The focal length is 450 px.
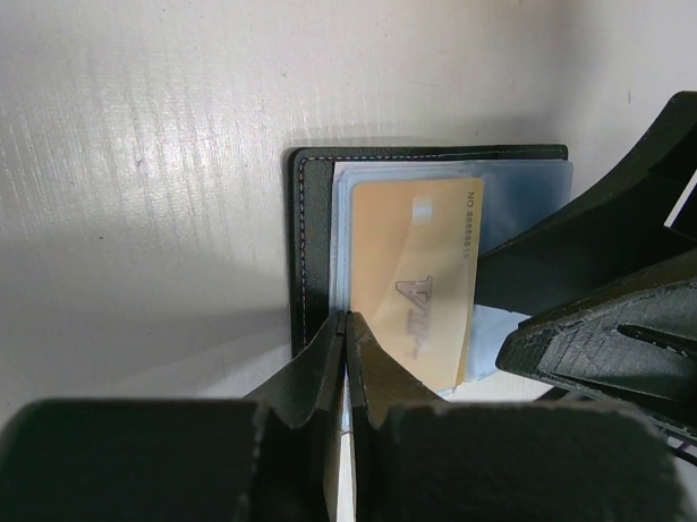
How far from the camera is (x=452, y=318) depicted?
169mm

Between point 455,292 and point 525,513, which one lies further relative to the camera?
point 455,292

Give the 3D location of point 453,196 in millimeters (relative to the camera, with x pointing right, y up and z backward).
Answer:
(36, 22, -154)

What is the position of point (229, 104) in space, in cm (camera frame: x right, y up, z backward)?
(-3.0, 4.0, -11.4)

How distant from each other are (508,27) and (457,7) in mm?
32

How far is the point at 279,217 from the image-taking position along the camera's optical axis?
129 millimetres

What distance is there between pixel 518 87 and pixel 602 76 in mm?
78

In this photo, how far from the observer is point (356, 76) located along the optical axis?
0.445 ft

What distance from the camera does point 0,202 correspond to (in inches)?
3.49

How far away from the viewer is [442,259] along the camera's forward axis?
0.518 ft

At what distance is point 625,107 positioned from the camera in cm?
25.3

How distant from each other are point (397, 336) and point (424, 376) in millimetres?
25

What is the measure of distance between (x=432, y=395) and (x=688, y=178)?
147 mm

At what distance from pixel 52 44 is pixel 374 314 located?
4.28 inches

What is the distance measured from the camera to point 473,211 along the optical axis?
161mm

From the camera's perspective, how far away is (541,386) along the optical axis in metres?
0.26

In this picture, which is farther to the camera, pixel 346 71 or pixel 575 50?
pixel 575 50

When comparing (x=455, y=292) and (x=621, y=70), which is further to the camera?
(x=621, y=70)

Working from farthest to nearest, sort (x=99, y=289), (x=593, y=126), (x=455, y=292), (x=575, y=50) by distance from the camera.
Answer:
1. (x=593, y=126)
2. (x=575, y=50)
3. (x=455, y=292)
4. (x=99, y=289)

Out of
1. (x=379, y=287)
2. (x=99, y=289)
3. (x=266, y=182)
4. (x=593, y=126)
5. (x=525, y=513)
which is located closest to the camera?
(x=525, y=513)

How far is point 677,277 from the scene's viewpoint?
0.12 meters

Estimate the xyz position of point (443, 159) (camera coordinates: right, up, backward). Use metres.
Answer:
(0.033, 0.036, -0.156)

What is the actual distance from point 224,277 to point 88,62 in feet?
0.19
